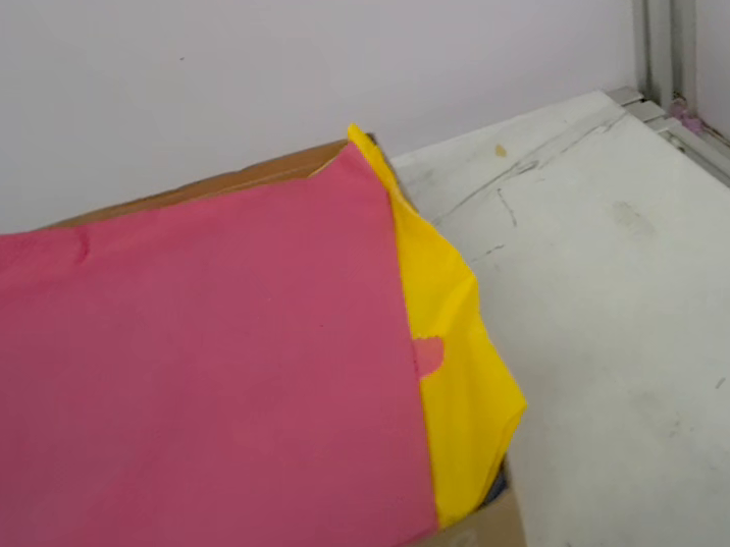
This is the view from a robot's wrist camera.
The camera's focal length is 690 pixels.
The estimated depth of pixel (131, 222) from the camera is 33cm.
The distance between the lens and pixel (158, 363) is 27cm.
From the lens, pixel (17, 516) is about 23cm away.
Along the camera's viewing axis, pixel (258, 87) is 43cm out.
The camera sees pixel (419, 337) at a depth of 24cm.
Checking pixel (499, 177) against pixel (401, 513), the farther from the camera turns out to be pixel (499, 177).
